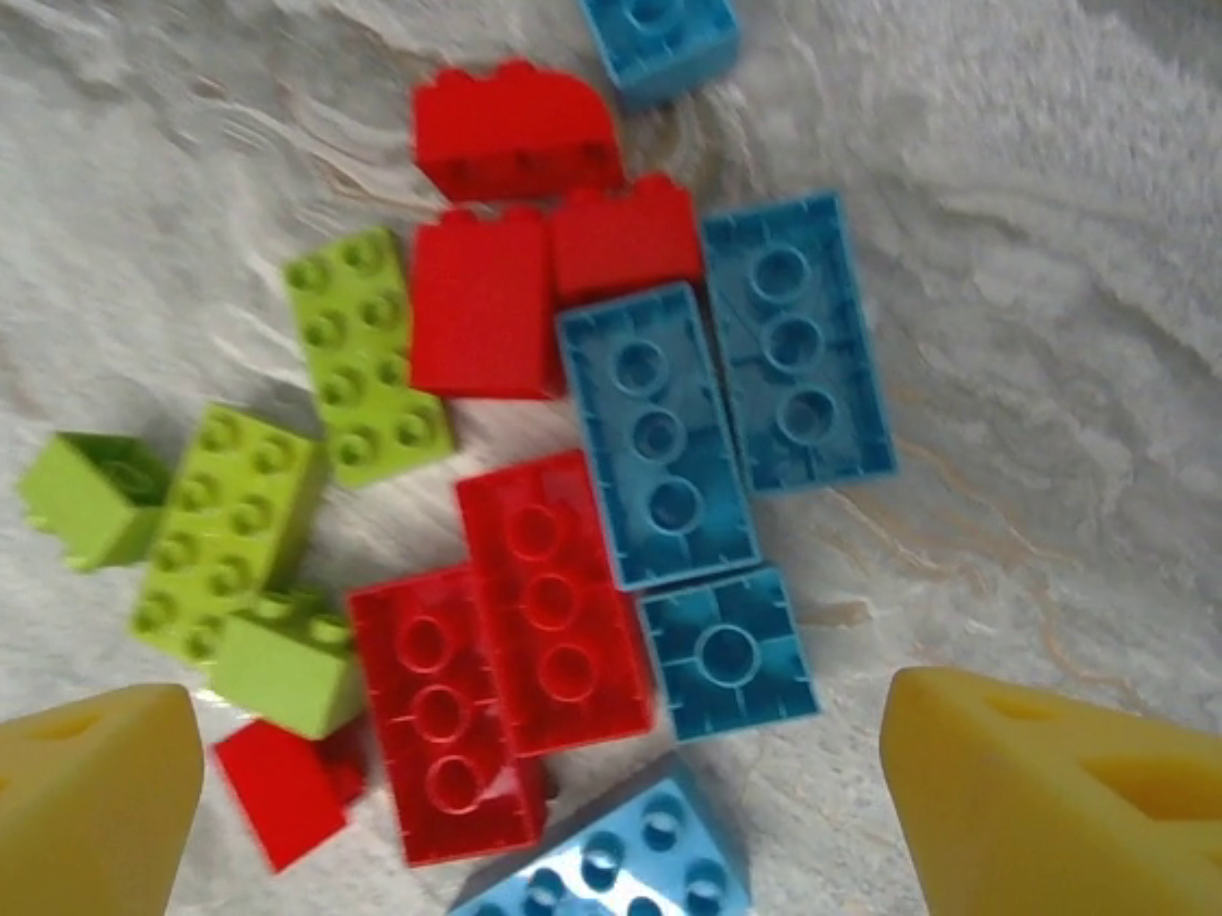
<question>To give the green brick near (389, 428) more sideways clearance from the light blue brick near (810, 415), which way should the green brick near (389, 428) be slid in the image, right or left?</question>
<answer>left</answer>
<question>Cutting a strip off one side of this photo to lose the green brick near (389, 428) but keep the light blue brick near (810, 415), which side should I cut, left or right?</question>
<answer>left</answer>
